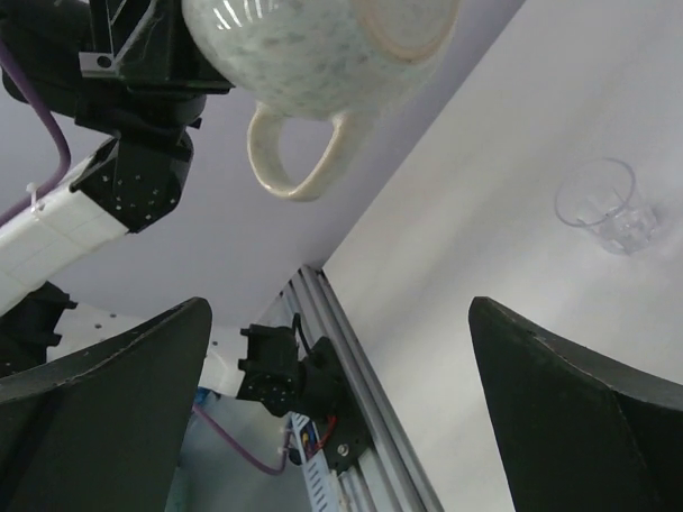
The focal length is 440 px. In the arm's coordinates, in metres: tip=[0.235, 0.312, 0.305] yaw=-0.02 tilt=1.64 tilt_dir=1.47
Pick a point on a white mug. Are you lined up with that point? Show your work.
White mug: at (326, 46)
Going straight down, the gripper lands at: (660, 490)
Error right in the image ≈ 0.048 m, ignoring height (the point only appears left of the landing spot because of the viewpoint)
Error up in the image ≈ 0.045 m
Image right, in the arm's axes = (cos(yaw), sin(yaw)) = (cos(-0.02), sin(-0.02)) = (1.000, -0.020)
Image up, in the arm's axes = (-sin(yaw), cos(yaw)) = (0.020, 1.000)
Move = error right · image right + error up · image up = 0.048 · (1.000, -0.020) + 0.045 · (0.020, 1.000) = (0.049, 0.044) m
Goal = tip + move = (0.235, 0.312) + (0.049, 0.044) = (0.284, 0.356) m
Distance to move = √(0.049² + 0.044²) = 0.066 m
Lined up (within 0.02 m)? 0.066 ≥ 0.02, so no
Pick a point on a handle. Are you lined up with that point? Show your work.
Handle: at (352, 125)
Going straight down, the gripper lands at: (660, 490)
Error right in the image ≈ 0.032 m, ignoring height (the point only appears left of the landing spot because of the viewpoint)
Error up in the image ≈ 0.052 m
Image right, in the arm's axes = (cos(yaw), sin(yaw)) = (cos(-0.02), sin(-0.02)) = (1.000, -0.020)
Image up, in the arm's axes = (-sin(yaw), cos(yaw)) = (0.020, 1.000)
Move = error right · image right + error up · image up = 0.032 · (1.000, -0.020) + 0.052 · (0.020, 1.000) = (0.033, 0.051) m
Goal = tip + move = (0.235, 0.312) + (0.033, 0.051) = (0.268, 0.363) m
Distance to move = √(0.033² + 0.051²) = 0.061 m
Lined up (within 0.02 m)? 0.061 ≥ 0.02, so no
